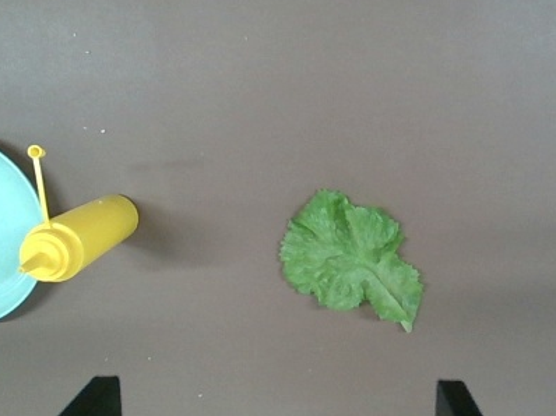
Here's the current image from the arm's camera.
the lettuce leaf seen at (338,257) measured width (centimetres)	14.3
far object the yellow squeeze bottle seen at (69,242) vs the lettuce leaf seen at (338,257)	lettuce leaf
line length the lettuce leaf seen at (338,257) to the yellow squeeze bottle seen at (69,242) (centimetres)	25.1
